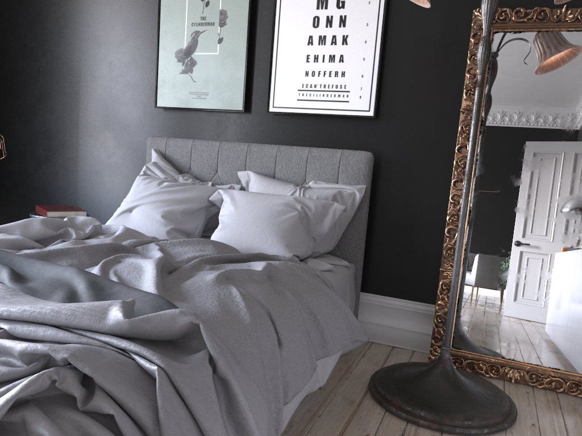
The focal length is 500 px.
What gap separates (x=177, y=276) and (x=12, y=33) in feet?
11.8

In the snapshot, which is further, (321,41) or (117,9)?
(117,9)

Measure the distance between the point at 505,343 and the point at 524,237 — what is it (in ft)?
2.13

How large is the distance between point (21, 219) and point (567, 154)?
450cm

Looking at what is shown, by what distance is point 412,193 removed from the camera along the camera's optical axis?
333cm

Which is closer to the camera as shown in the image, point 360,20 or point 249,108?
point 360,20

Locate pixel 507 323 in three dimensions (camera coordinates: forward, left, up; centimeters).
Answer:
(301, -129, -57)

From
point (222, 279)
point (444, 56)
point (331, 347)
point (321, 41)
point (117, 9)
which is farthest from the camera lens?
point (117, 9)

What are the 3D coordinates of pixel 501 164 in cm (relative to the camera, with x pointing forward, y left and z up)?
(301, -125, 38)

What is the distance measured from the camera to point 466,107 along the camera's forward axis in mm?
3051

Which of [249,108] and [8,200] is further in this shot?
[8,200]

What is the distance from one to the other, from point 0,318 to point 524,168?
2743mm

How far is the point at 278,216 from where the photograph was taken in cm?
294

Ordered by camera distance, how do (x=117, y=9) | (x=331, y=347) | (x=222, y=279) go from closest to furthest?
1. (x=222, y=279)
2. (x=331, y=347)
3. (x=117, y=9)

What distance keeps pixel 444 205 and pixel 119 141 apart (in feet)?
8.70

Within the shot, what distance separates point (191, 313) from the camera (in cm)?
144

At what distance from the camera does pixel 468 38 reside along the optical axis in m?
3.10

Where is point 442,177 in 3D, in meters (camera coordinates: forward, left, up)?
(3.24, -0.97, 0.32)

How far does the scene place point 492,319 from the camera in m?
3.04

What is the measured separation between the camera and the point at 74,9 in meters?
4.22

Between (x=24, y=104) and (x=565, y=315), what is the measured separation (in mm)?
4595

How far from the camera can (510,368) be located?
2992mm

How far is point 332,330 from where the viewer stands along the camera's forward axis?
2368 mm
